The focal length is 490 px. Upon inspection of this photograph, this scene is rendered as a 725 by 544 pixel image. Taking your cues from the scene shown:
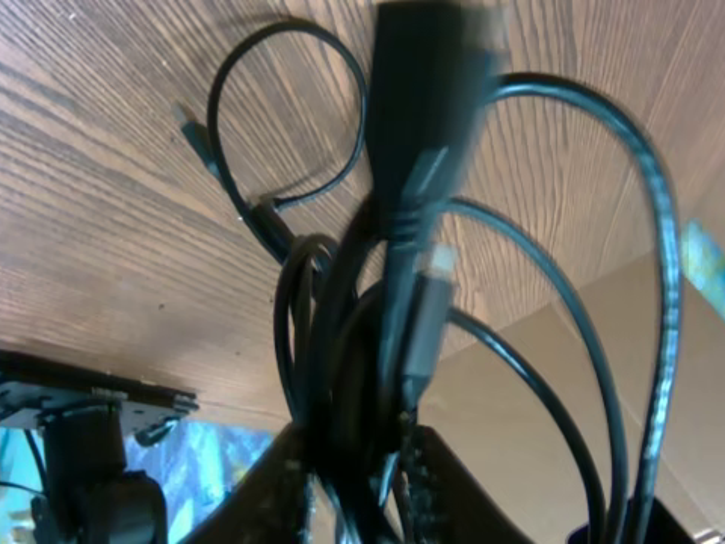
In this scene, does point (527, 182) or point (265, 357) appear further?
point (265, 357)

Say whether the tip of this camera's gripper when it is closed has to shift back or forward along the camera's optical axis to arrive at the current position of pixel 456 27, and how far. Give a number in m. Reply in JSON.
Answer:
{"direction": "back", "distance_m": 0.022}

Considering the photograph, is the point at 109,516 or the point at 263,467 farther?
the point at 109,516

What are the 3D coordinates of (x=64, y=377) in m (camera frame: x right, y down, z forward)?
(-0.255, 0.090, 0.418)

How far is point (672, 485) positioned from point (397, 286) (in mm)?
885

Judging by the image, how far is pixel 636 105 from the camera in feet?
1.466

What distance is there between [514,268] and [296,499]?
0.628m

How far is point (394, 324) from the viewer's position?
0.088 meters

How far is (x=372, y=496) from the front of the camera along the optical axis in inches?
3.52

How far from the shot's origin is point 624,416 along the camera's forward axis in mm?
808

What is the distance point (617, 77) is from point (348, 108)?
0.241 m

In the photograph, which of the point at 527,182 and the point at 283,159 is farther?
the point at 527,182

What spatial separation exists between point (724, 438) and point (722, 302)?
224mm

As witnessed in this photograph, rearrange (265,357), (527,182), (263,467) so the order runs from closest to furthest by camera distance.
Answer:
(263,467) → (527,182) → (265,357)

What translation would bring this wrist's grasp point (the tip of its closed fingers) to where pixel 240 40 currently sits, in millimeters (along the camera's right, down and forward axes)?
(-61, -151, 152)

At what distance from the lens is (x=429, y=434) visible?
8.5 centimetres

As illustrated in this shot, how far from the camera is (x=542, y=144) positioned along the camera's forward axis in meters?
0.439

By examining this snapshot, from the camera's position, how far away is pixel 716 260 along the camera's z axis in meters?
0.820

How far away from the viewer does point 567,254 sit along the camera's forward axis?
708 millimetres

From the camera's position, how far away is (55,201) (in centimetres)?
28.4

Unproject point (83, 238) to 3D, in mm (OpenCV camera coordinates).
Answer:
(-180, -22, 316)

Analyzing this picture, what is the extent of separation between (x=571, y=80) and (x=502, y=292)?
15.61 inches

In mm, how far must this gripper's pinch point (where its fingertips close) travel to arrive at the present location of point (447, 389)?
846

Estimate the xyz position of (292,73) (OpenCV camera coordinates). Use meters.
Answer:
(-0.039, -0.111, 0.274)

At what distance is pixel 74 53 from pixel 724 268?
950 millimetres

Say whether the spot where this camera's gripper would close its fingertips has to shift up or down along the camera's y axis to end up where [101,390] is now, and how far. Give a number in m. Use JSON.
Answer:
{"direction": "down", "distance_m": 0.075}

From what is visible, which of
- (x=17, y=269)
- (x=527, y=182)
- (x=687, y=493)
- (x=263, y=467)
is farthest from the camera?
(x=687, y=493)
